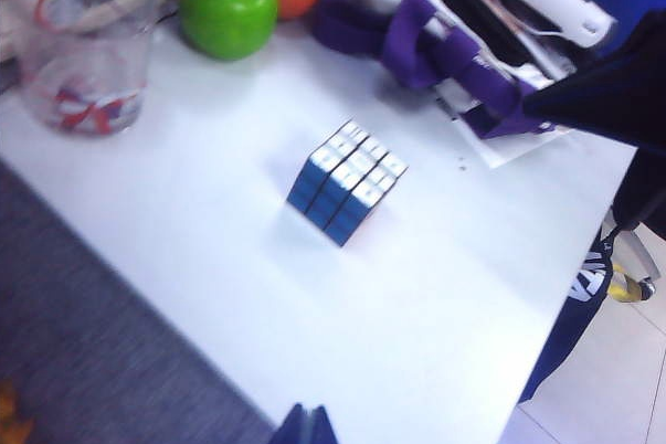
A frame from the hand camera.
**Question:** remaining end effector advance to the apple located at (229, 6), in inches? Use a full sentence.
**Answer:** Measured along the approach axis, the fingertips are short of the apple located at (229, 6) by 13.6 in.

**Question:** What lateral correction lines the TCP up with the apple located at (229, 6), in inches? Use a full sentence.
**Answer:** Relative to the jaws, the side-to-side position of the apple located at (229, 6) is 3.6 in left.

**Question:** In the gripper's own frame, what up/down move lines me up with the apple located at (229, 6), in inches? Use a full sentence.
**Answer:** The TCP, moving up or down in the gripper frame to center on the apple located at (229, 6), needs to go 1.2 in up.

